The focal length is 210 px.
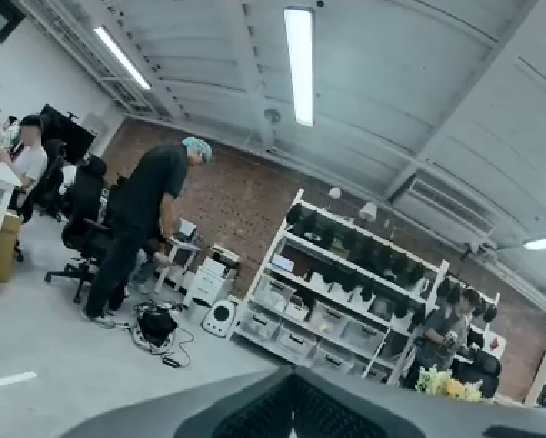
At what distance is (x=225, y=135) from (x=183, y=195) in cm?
126.3

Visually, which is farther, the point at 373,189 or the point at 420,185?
the point at 373,189

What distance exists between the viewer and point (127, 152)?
4.060 meters

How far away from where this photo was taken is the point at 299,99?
6.520 ft

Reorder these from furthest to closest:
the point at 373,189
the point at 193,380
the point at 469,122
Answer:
the point at 373,189
the point at 469,122
the point at 193,380

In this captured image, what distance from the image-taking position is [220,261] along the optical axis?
2779mm

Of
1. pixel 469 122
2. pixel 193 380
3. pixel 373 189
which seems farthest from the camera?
pixel 373 189

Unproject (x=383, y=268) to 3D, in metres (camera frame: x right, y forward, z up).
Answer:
(1.295, 2.268, -0.545)

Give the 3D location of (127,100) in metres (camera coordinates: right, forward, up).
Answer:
(-3.087, 4.042, 2.637)

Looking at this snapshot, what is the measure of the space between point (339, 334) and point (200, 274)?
1.828 m

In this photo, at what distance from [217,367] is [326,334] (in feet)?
3.936

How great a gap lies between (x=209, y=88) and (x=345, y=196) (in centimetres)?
249.6

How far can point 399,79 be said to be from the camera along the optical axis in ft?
5.197

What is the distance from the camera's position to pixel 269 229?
321.1 cm

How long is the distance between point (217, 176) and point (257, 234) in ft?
4.045

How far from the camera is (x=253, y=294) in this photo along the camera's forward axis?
2.323m

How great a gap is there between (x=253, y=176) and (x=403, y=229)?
246.5cm

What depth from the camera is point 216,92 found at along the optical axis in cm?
306.9

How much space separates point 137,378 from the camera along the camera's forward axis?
999mm

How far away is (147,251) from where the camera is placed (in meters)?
2.152

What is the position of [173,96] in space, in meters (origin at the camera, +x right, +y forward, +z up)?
(-1.806, 3.656, 2.287)

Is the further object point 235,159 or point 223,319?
point 235,159

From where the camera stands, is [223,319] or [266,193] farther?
[266,193]
